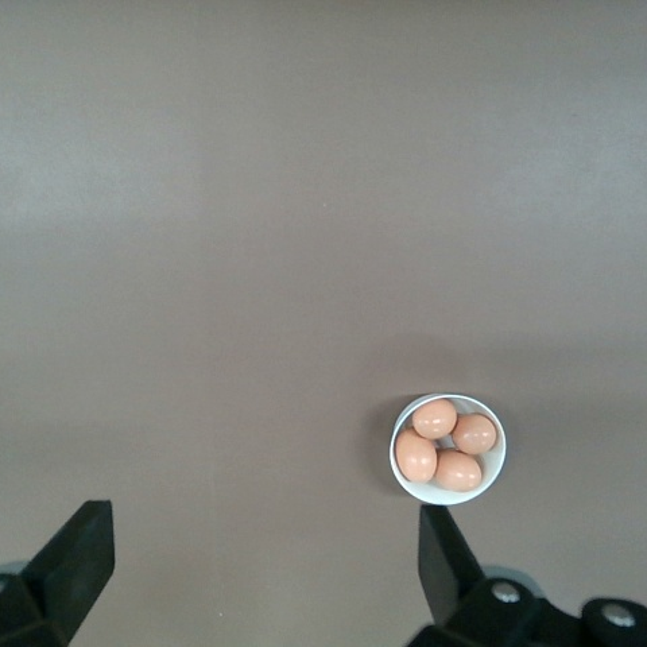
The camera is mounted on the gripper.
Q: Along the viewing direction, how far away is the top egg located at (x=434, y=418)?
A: 519 mm.
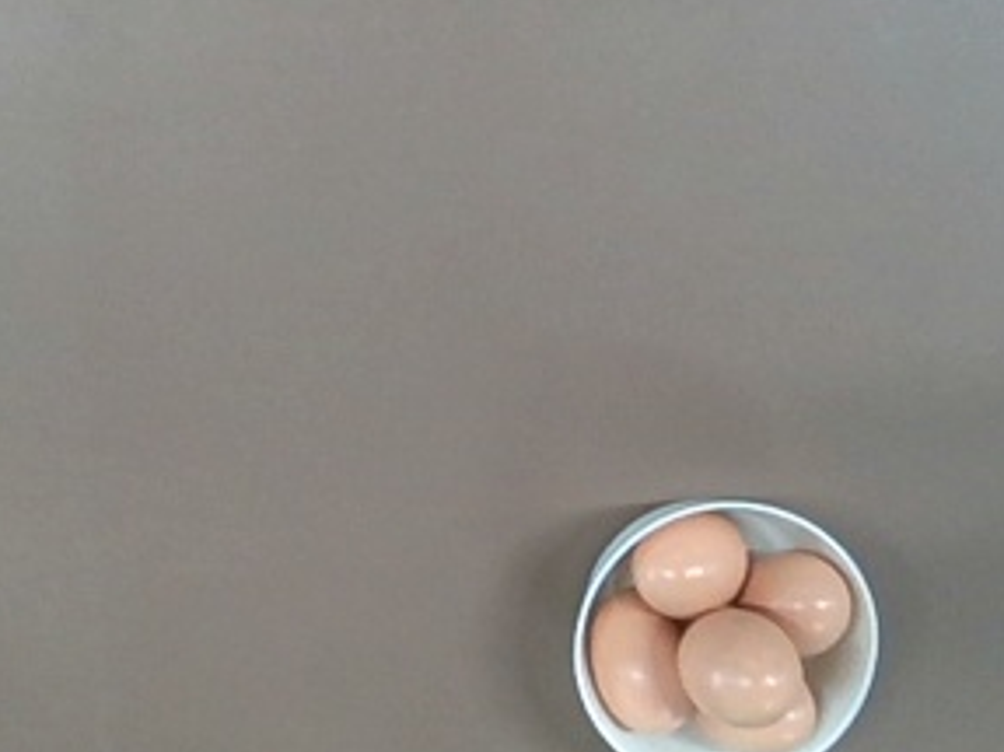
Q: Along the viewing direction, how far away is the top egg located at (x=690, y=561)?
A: 517 mm.
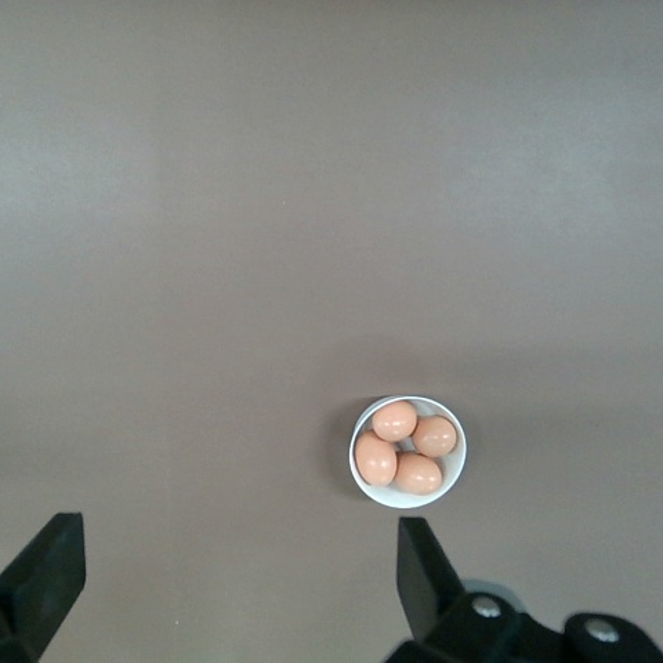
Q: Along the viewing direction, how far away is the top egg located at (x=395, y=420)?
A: 524 mm.
